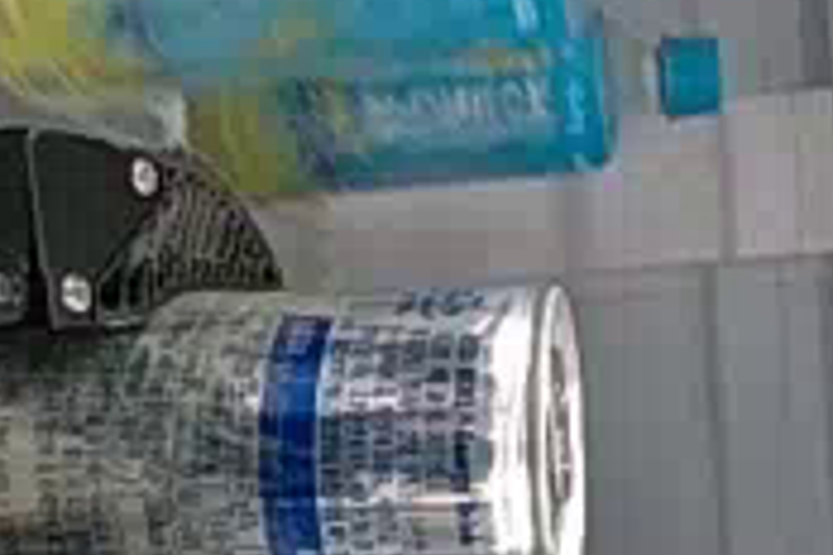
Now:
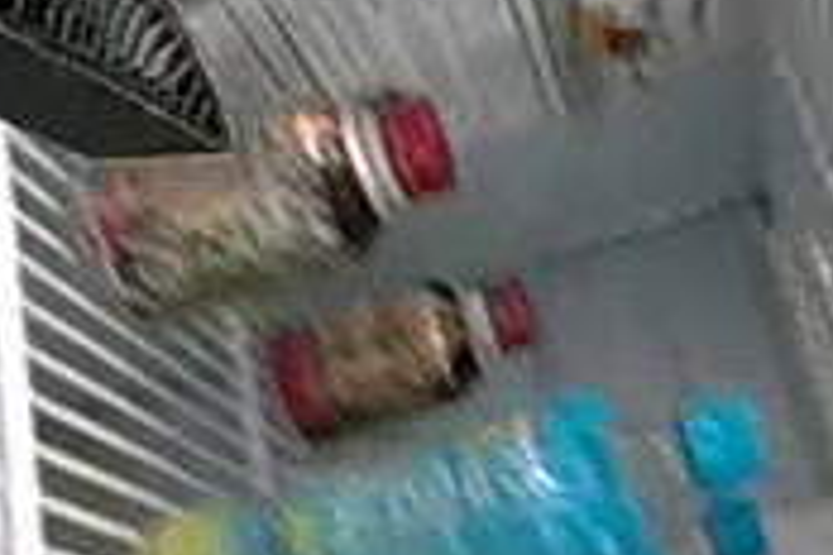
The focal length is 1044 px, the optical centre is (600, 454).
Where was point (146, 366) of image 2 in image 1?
out of view
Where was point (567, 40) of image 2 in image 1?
out of view
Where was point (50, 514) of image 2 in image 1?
out of view
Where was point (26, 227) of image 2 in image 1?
out of view
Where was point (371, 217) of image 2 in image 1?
out of view
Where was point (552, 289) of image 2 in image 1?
out of view
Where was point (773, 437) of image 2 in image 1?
[767, 3]
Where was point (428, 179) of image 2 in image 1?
out of view
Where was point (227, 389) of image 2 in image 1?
out of view
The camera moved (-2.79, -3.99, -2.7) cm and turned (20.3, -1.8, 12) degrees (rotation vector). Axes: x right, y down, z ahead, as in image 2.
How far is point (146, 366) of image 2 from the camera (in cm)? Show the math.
Match in image 1: out of view, so can't triangulate
Depth by eye ≈ 39.3 cm
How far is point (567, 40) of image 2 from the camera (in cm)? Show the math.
Match in image 1: out of view, so can't triangulate
Depth by eye ≈ 46.9 cm
